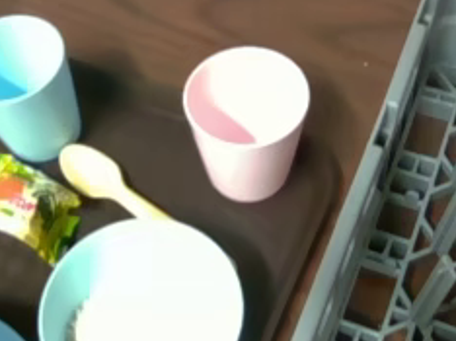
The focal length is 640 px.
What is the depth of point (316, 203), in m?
0.442
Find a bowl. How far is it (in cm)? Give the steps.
Pixel: (147, 281)
Edge pixels: (39, 315), (242, 315)
Apparent span = 242 - 39 = 203 px
True span ≈ 12.1 cm
Distance from the camera = focal length · true span / apparent span = 640 · 12.1 / 203 = 38.1 cm
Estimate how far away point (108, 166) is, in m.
0.458
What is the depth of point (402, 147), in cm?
43.8
